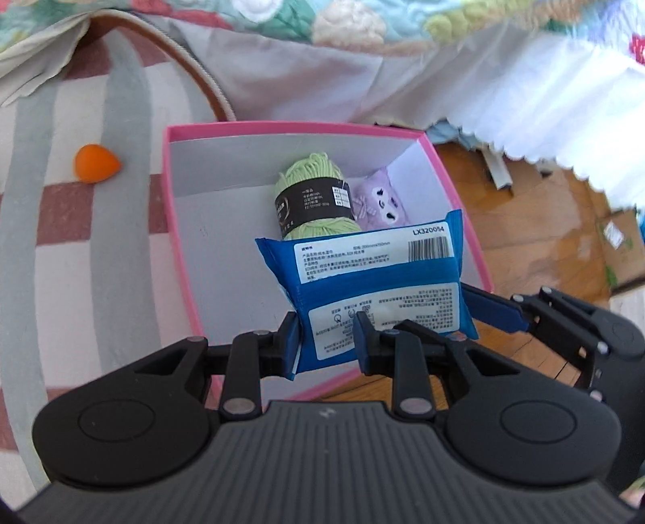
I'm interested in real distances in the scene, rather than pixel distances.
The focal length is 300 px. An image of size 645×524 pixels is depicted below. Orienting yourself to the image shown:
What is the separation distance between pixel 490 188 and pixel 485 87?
0.274 metres

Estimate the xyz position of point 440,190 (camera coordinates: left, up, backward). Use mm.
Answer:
(-132, 66, -325)

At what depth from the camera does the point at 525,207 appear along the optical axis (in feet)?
2.111

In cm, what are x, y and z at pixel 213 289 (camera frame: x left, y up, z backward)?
(10.4, -3.8, -26.3)

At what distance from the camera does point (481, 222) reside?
1.684ft

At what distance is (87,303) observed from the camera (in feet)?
0.673

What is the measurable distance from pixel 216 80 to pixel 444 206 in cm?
27.9

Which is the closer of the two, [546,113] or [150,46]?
[150,46]

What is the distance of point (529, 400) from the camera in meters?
0.053

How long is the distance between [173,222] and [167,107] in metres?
0.195

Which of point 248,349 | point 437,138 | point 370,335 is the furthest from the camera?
point 437,138

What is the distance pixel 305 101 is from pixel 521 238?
1.850 ft

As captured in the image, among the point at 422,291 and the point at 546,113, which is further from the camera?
the point at 546,113

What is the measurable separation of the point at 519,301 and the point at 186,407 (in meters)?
0.165

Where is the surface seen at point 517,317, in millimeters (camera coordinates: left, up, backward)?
(-103, -37, -135)

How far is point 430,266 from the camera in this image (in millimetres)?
157

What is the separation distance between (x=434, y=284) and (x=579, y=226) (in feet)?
4.177

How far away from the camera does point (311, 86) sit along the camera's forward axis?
0.898ft

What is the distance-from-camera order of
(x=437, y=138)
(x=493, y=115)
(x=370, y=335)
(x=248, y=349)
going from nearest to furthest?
(x=248, y=349) < (x=370, y=335) < (x=493, y=115) < (x=437, y=138)

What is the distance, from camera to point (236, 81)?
10.00 inches

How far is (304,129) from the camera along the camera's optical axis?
24.6cm

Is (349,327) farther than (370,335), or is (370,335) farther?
(349,327)

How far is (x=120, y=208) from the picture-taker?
0.805 feet
